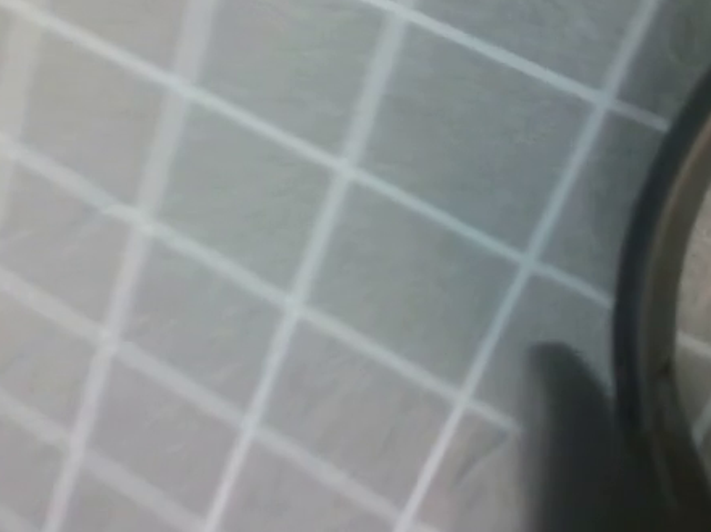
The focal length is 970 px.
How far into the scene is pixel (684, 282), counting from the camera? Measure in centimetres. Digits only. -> 22.5
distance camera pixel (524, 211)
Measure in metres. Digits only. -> 0.236
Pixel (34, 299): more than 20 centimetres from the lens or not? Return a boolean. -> True
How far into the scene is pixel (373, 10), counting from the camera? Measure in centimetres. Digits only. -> 23.7
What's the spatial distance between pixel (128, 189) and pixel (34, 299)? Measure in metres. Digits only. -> 0.054
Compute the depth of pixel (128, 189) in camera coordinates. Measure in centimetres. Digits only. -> 28.1
